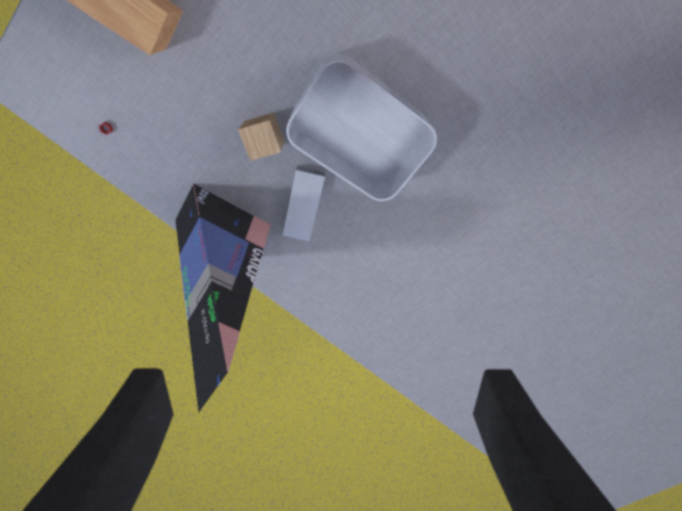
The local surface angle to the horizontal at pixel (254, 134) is 0°.
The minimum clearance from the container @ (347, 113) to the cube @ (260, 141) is 12mm.
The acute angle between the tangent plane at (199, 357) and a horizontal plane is 67°.
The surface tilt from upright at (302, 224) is 90°.
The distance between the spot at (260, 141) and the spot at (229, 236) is 86mm.
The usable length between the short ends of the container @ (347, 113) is 105mm.
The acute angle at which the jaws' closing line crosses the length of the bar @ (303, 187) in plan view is 78°.
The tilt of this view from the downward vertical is 32°.
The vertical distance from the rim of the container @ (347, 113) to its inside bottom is 39mm.
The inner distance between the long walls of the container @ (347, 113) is 73mm.
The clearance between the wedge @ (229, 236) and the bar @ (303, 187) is 14mm.
